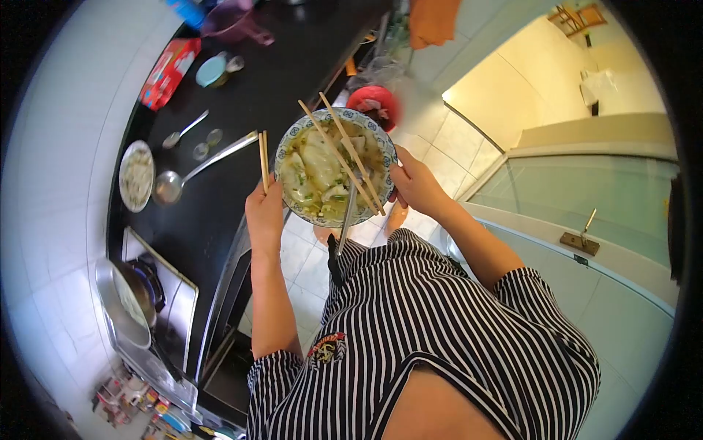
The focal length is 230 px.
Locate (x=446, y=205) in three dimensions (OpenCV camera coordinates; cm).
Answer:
(16.0, -3.3, 31.7)

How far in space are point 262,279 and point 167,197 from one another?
40.0cm

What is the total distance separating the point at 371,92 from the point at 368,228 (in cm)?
76.4

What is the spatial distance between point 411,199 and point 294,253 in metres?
1.10

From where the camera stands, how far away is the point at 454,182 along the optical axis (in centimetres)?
123.8

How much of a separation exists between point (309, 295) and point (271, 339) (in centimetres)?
111.6

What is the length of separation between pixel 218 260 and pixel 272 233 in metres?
0.34

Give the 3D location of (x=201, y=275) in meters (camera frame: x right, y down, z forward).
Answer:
(-0.411, 0.142, 0.552)

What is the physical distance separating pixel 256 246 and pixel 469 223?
32.7 centimetres

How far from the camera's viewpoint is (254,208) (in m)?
0.32

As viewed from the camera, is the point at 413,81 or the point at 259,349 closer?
the point at 259,349

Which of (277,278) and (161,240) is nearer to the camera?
(277,278)

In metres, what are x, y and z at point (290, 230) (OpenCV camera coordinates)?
(-0.312, 0.022, 1.328)

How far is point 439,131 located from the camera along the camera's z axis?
1171mm

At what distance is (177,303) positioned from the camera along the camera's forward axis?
1.848ft

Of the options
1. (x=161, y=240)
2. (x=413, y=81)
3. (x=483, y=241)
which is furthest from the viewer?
(x=413, y=81)

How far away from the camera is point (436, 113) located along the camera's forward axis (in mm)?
1132

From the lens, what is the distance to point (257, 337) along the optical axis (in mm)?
317

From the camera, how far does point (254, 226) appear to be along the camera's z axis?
12.47 inches

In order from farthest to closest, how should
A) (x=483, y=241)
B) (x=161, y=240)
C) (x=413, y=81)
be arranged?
(x=413, y=81) → (x=161, y=240) → (x=483, y=241)

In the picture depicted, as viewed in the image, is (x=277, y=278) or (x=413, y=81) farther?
(x=413, y=81)

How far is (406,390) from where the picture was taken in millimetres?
155

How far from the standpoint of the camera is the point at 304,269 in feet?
4.48
